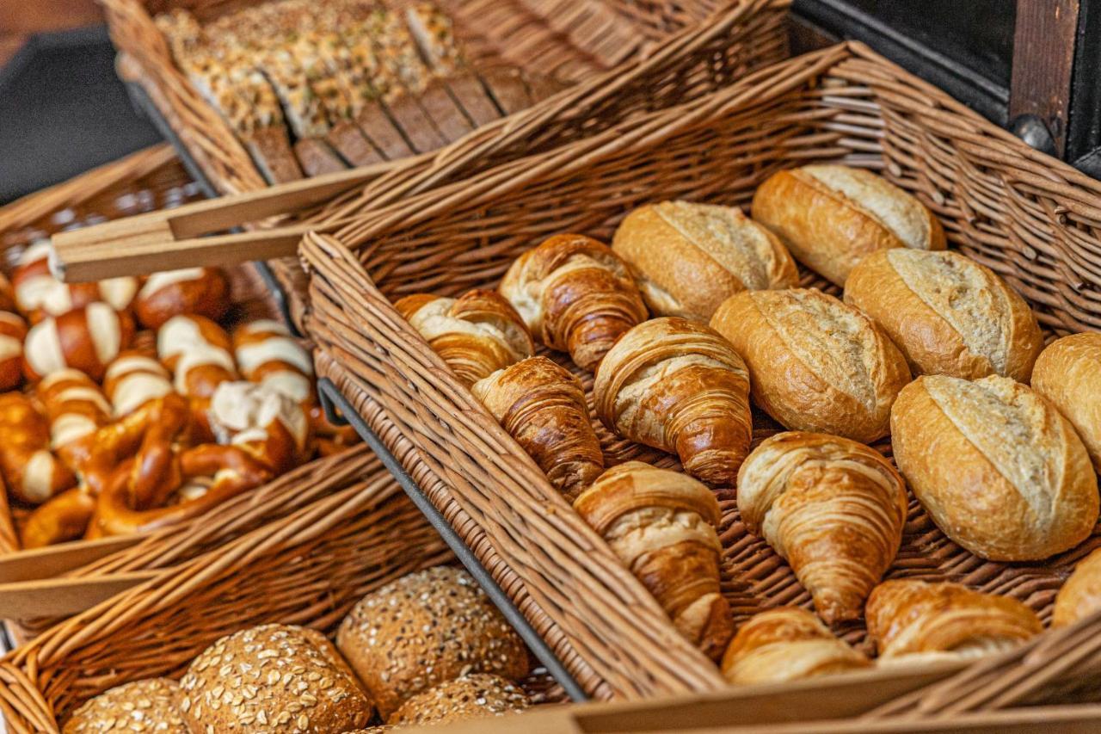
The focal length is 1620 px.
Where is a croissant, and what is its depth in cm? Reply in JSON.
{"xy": [667, 544], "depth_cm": 80.5}
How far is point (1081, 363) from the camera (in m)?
0.880
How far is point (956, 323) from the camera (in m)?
0.924
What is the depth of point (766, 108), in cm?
110.6
